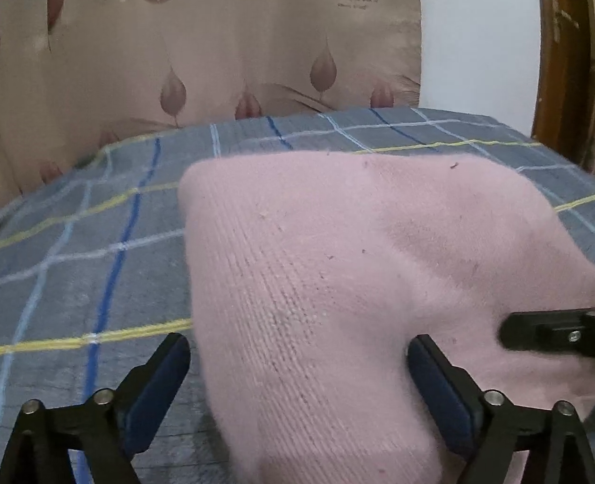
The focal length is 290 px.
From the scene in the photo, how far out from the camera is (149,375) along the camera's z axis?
0.076 m

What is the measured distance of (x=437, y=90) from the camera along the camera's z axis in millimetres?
563

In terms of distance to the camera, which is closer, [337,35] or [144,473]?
[144,473]

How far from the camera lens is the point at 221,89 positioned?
1.562ft

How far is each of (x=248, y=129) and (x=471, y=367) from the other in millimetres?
482

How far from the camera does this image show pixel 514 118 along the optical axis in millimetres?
641

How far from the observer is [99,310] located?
0.574 ft

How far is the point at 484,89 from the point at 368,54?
371mm

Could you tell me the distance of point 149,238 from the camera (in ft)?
0.812

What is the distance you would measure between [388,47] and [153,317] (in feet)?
2.017

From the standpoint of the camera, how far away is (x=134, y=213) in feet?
0.949

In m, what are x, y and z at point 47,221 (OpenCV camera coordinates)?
(-0.363, -0.033, 0.306)

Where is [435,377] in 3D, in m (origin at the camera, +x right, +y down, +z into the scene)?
(0.048, 0.046, 0.084)

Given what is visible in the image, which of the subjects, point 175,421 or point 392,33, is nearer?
point 175,421

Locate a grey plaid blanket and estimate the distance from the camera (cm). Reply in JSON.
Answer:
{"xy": [59, 274], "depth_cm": 21.1}

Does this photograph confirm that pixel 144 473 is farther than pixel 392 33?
No

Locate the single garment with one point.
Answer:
[343,274]

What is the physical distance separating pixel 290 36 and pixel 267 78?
93 mm

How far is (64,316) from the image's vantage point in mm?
170
